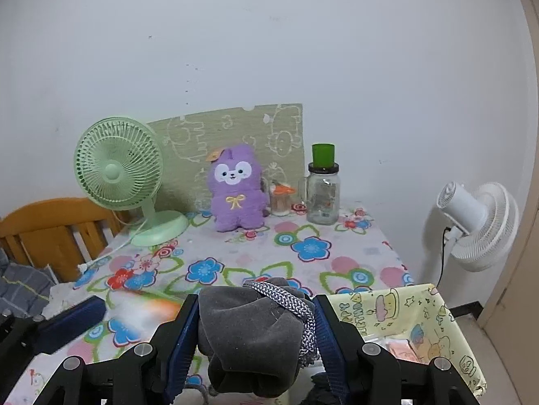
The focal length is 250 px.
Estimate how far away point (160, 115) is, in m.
0.60
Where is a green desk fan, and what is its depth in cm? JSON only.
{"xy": [118, 171], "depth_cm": 44.7}
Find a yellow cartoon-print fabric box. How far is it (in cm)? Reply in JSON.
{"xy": [442, 325], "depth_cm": 20.4}
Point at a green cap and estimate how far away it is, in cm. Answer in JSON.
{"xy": [323, 155], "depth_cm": 51.8}
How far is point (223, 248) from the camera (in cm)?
54.3
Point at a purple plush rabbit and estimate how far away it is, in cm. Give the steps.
Pixel: (237, 190)
Edges: (210, 191), (261, 185)
Apparent span = √((261 − 210)² + (191 − 185)²) = 51 px
Physical span ≈ 12.7 cm
Distance = focal length × physical span / apparent span = 250 × 12.7 / 51 = 62.3 cm
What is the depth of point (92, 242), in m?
0.77
